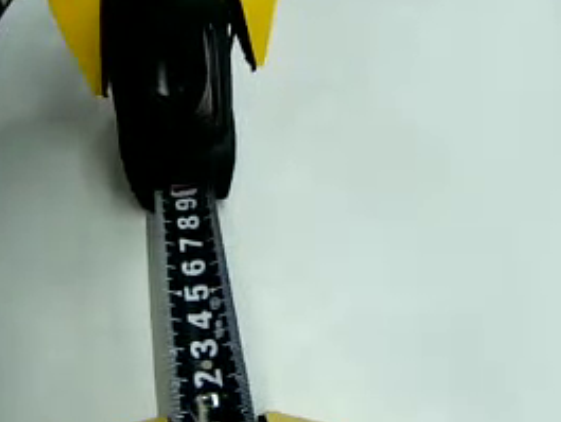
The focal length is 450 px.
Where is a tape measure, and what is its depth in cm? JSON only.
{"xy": [210, 414], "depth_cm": 11.8}
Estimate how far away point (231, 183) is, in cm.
19.3
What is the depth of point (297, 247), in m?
0.170
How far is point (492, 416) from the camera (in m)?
0.120
